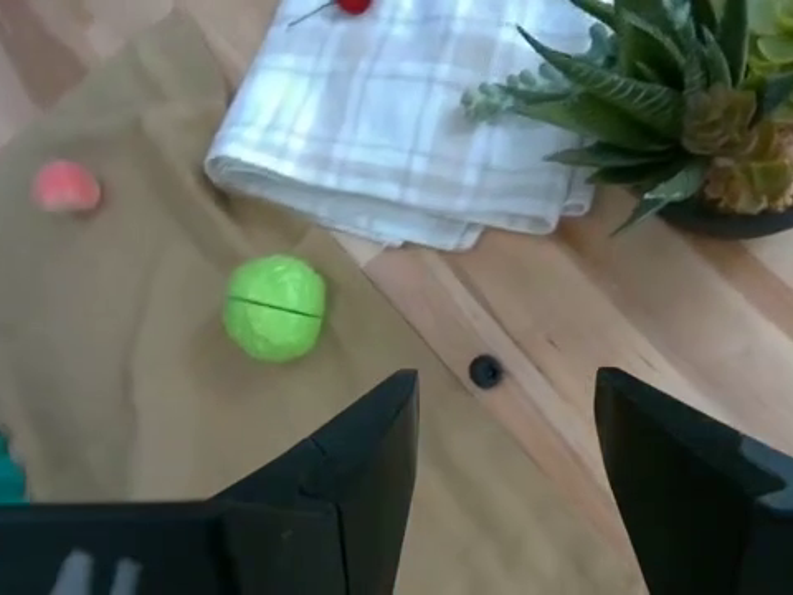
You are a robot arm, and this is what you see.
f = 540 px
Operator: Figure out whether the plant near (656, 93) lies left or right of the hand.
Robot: right
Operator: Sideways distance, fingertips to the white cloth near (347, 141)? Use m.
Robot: left by 0.070 metres
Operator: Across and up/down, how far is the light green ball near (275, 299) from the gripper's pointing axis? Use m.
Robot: left by 0.097 metres and down by 0.033 metres
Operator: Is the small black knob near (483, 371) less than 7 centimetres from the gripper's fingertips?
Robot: no
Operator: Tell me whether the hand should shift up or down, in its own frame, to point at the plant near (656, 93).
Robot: up
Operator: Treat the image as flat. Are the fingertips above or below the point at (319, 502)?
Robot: above
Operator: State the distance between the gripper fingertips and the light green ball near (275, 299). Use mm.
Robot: 172 millimetres
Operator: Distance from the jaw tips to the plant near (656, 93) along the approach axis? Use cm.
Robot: 8.8 centimetres
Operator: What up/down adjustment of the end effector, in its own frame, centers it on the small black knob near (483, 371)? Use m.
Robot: down by 0.063 metres
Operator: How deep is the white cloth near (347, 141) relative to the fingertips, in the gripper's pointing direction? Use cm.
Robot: 19.6 centimetres
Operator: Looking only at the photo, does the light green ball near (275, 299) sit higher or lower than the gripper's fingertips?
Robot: higher
